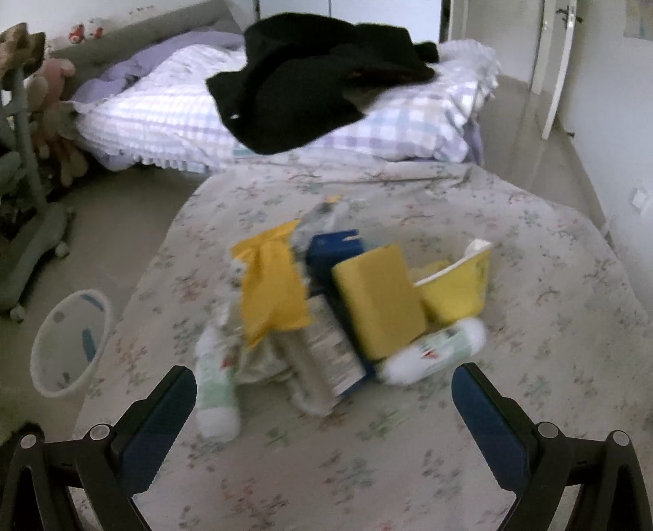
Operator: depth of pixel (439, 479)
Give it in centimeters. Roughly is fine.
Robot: 19 centimeters
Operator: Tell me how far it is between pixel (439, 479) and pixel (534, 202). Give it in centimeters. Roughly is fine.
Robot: 44 centimeters
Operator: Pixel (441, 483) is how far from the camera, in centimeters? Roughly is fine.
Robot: 19 centimeters
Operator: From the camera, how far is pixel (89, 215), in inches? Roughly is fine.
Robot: 39 inches
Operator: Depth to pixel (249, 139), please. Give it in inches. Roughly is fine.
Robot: 18 inches
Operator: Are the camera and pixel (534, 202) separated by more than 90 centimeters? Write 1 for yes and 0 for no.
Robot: 0
